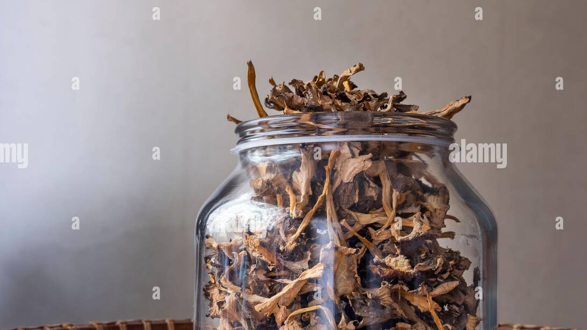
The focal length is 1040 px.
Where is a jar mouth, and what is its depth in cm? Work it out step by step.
Location: (344, 128)
Opposite edges: (237, 130), (455, 126)
Apparent span = sqrt((455 - 237)**2 + (130 - 126)**2) = 218 px
Actual span ~ 8.9 cm
Depth = focal length * actual span / apparent span = 1040 * 8.9 / 218 = 42.5 cm
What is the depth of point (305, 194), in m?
0.416
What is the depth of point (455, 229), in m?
0.450
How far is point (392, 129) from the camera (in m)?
0.425
